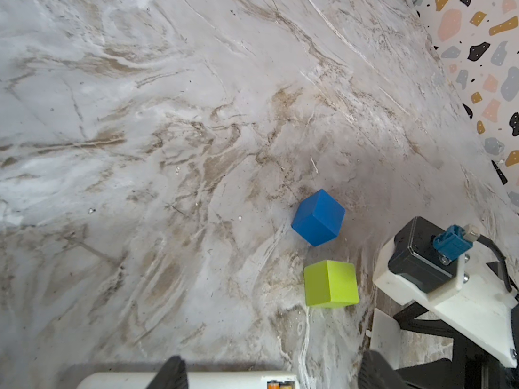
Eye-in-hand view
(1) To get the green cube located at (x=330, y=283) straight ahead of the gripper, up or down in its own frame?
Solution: Down.
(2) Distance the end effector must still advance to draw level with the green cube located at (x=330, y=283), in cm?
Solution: ~12.4 cm.
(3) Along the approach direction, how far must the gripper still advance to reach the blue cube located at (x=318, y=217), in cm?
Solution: ~16.1 cm.
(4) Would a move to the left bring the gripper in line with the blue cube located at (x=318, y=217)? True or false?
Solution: False.
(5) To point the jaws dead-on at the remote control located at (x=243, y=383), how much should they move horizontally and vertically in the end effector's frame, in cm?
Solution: 1.6 cm to the left, then 9.3 cm down.
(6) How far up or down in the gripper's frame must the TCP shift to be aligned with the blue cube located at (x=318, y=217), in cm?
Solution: 4.5 cm down.
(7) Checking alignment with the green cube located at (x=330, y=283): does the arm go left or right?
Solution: Right.
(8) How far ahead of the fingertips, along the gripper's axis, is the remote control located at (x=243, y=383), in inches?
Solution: ~2.4 in.
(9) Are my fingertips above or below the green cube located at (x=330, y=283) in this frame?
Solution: Below.
